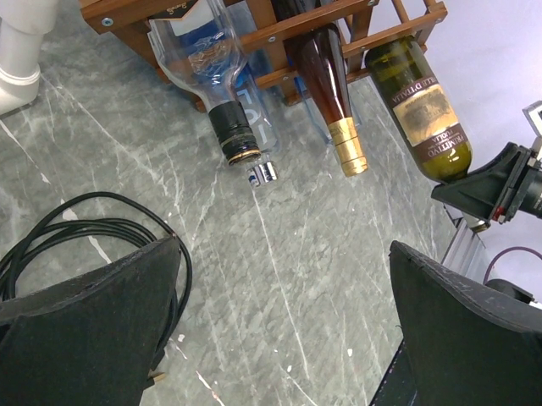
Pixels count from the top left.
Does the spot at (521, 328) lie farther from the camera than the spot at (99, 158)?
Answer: No.
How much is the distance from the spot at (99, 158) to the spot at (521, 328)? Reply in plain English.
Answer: Around 15.7 inches.
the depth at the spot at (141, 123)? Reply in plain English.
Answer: Depth: 16.7 inches.
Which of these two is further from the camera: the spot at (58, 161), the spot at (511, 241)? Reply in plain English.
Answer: The spot at (511, 241) is deeper.
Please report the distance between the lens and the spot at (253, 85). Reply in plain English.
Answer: Estimated at 16.0 inches.
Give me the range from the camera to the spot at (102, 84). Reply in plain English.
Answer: 16.2 inches from the camera.
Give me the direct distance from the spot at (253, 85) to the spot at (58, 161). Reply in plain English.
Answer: roughly 8.2 inches
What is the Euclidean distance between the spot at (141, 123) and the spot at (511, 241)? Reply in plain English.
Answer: Around 31.0 inches, point to point.
